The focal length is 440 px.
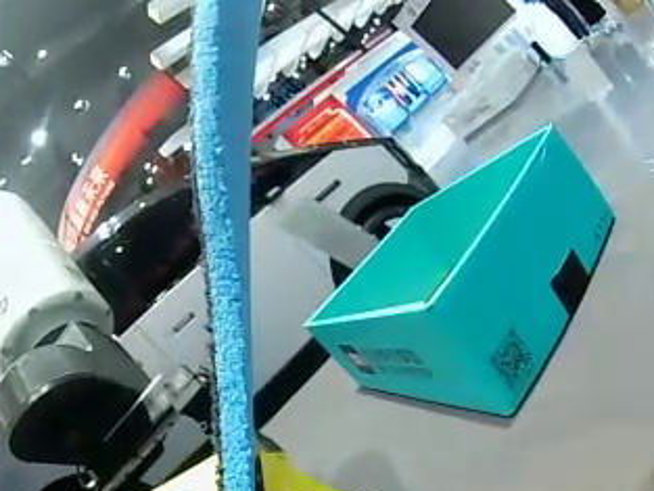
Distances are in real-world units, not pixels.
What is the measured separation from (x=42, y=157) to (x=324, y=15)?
6064 mm

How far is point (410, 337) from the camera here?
1.346 ft

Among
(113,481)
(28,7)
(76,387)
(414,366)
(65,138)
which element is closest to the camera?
(76,387)

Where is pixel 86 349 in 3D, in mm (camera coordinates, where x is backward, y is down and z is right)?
(-222, 58, -137)

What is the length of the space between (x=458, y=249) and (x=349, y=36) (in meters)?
8.88

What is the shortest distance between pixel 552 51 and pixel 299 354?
579.6cm

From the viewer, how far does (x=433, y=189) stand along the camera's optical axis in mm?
3257

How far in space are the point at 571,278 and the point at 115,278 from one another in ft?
8.54

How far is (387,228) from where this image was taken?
9.719ft

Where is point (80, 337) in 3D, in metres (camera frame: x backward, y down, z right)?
(-0.232, 0.053, -0.147)

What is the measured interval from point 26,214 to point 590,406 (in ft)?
1.62

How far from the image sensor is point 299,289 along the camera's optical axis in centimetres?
273.0

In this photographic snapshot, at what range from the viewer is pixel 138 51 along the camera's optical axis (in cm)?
666.7

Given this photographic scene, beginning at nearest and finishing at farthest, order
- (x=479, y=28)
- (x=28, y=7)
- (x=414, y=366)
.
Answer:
(x=414, y=366) < (x=28, y=7) < (x=479, y=28)

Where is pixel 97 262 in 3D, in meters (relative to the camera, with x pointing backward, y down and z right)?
(-2.446, 0.079, -1.391)

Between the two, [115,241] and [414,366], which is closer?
[414,366]

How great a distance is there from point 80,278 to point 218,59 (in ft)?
0.88

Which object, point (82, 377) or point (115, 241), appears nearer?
point (82, 377)

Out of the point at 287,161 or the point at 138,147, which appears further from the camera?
the point at 138,147

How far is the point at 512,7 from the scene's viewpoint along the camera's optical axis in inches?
215.77

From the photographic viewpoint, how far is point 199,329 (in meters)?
2.44

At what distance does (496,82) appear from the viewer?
18.250 feet

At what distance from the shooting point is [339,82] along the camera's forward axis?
8054mm
